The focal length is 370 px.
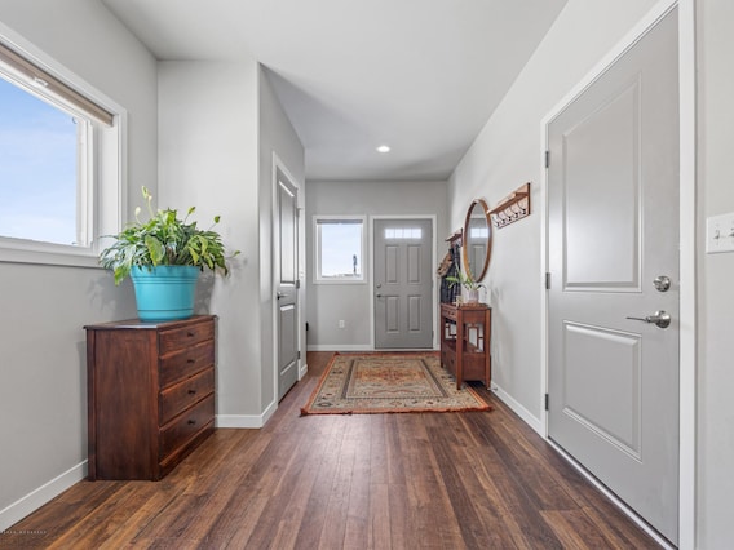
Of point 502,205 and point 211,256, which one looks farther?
point 502,205

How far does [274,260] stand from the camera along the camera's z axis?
9.75 feet

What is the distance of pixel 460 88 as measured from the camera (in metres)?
2.94

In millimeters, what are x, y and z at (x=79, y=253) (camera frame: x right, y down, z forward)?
(-1453, -108, 1957)

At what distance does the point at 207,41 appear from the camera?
2412 millimetres

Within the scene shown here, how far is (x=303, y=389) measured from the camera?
11.5 feet

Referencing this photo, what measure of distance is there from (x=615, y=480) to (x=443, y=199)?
4.49 metres

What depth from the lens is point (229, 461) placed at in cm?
207

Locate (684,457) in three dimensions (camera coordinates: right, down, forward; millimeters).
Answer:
(1075, 618, 1207)

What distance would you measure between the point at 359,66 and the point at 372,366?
3.10 m

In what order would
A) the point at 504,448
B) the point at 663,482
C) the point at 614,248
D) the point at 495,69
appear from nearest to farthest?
1. the point at 663,482
2. the point at 614,248
3. the point at 504,448
4. the point at 495,69

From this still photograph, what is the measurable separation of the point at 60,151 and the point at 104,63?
57 centimetres

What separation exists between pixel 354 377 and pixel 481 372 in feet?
4.18

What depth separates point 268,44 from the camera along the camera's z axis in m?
2.43

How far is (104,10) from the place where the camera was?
6.93ft

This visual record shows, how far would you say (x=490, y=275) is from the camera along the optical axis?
11.4ft

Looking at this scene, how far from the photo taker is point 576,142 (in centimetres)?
188

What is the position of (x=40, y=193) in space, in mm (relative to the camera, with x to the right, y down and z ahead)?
(-1541, -389, 1838)

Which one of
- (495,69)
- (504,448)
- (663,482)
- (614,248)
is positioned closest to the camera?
(663,482)

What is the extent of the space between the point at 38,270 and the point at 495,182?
3.14 metres

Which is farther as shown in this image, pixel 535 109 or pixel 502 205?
pixel 502 205

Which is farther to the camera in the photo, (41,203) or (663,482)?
(41,203)

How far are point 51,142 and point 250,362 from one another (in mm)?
1611
